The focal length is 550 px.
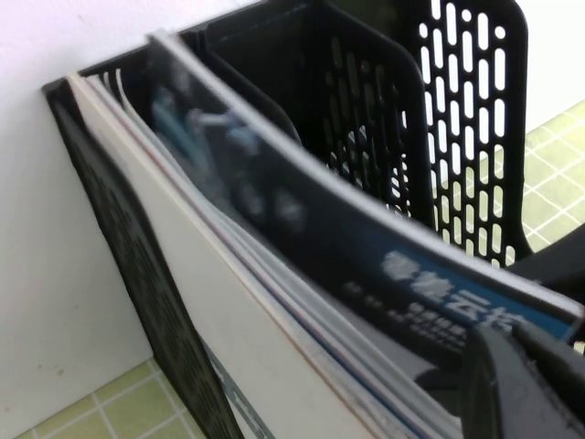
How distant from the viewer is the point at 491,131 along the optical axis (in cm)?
36.0

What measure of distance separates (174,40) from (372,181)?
149 mm

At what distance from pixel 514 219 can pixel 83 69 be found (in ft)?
0.94

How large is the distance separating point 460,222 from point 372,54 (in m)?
0.18

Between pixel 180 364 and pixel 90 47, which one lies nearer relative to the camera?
pixel 90 47

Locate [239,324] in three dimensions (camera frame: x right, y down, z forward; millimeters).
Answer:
(-20, 36, 203)

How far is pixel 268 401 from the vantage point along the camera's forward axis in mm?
220

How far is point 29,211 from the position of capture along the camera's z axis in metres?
0.32

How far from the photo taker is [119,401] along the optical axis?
1.533 feet

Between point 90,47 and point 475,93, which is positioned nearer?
point 90,47

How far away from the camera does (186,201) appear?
196mm

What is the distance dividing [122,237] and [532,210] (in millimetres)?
436

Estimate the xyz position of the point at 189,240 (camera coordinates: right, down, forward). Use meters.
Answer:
(-0.039, 0.006, 0.205)

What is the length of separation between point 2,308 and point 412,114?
0.28 meters

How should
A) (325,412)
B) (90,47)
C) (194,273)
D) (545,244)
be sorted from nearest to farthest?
(325,412) < (194,273) < (90,47) < (545,244)

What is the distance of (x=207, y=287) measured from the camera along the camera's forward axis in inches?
8.52

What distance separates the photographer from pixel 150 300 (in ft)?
1.14

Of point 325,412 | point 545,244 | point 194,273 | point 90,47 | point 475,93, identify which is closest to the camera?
point 325,412

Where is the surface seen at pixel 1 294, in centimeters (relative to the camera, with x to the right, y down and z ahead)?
(-18.4, 4.4, 35.2)

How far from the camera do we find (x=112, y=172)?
9.98 inches

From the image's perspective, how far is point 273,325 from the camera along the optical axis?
168 millimetres

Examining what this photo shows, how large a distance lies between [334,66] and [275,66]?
0.04 m

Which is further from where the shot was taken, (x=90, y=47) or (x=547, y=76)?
(x=547, y=76)
